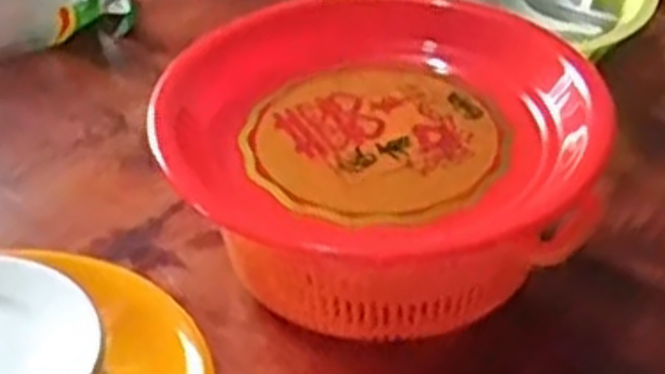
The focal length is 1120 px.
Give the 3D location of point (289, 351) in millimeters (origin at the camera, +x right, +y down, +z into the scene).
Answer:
(-23, 91, 614)

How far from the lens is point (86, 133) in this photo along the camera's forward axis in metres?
0.811

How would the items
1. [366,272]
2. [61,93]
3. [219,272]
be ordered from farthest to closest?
1. [61,93]
2. [219,272]
3. [366,272]

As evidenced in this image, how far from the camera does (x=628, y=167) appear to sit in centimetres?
73.6

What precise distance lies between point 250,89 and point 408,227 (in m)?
0.153

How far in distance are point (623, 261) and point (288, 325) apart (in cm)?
20.4

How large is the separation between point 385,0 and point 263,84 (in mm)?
100

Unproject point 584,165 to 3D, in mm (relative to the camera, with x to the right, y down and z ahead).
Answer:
(139, -12, 609)

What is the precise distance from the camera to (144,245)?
0.704m

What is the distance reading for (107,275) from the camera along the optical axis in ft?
2.054

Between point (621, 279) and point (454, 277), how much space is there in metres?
0.120

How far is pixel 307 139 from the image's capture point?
2.155 feet

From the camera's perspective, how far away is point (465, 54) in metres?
0.701

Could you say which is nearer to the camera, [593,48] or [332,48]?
[332,48]

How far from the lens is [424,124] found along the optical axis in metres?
0.661

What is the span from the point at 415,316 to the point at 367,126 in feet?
0.413

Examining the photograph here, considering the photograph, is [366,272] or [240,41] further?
[240,41]

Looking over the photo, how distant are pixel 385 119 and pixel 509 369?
17.0 cm

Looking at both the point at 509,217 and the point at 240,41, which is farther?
the point at 240,41

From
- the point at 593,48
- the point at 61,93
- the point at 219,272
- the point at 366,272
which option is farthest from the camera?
the point at 61,93

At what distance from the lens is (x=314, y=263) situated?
0.577 metres

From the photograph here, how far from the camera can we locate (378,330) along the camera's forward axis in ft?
1.989

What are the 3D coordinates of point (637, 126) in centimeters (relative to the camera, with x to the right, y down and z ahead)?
(21.1, -4.2, 76.4)
